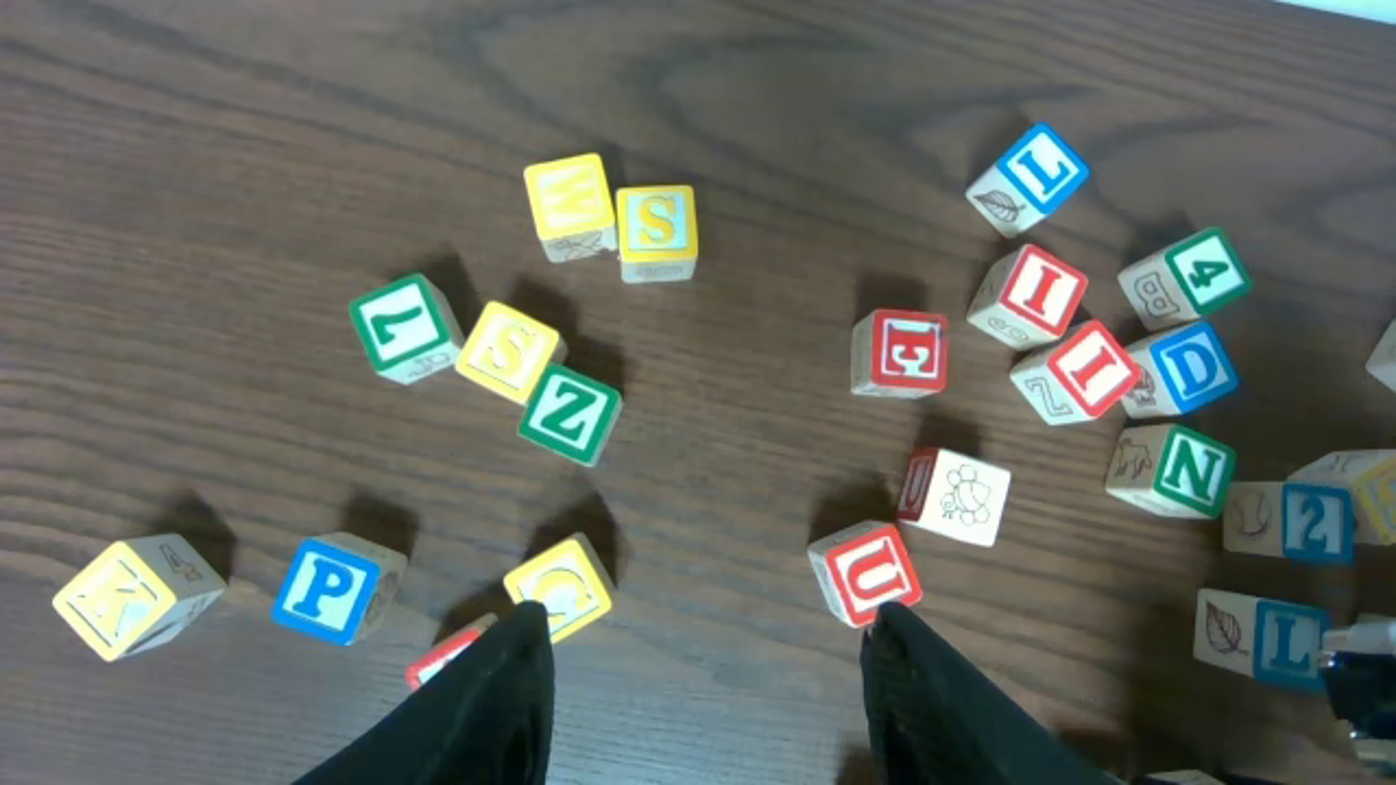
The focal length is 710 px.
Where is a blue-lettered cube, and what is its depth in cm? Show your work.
Position in the image: (1181, 356)
Endpoints: (1161, 335), (1186, 412)
Span in pixels = sqrt((1186 - 1161)^2 + (412 - 335)^2) = 81 px
True span: about 3.2 cm
Depth = focal length * true span / span in pixels = 710 * 3.2 / 81 = 28.0 cm
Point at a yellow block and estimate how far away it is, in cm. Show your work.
Position in the image: (559, 578)
Endpoints: (540, 554), (583, 627)
Span in pixels = sqrt((583 - 540)^2 + (627 - 554)^2) = 85 px
True span: about 3.1 cm
Depth = focal length * true span / span in pixels = 710 * 3.1 / 85 = 25.9 cm
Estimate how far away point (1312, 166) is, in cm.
33.2
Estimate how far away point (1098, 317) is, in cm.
31.4
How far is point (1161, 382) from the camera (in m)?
0.28
